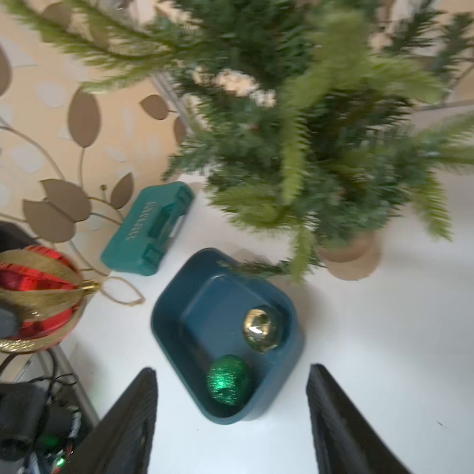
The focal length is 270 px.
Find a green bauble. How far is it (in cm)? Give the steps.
Pixel: (230, 382)
Endpoints: (207, 375), (251, 384)
Size in pixels = sqrt((251 - 207)^2 + (384 - 375)^2) = 45 px
Physical size: about 5.8 cm
Depth = focal length * physical size / size in pixels = 270 * 5.8 / 45 = 34.8 cm
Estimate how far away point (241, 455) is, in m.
0.322
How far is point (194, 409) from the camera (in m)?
0.384
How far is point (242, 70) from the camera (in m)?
0.195
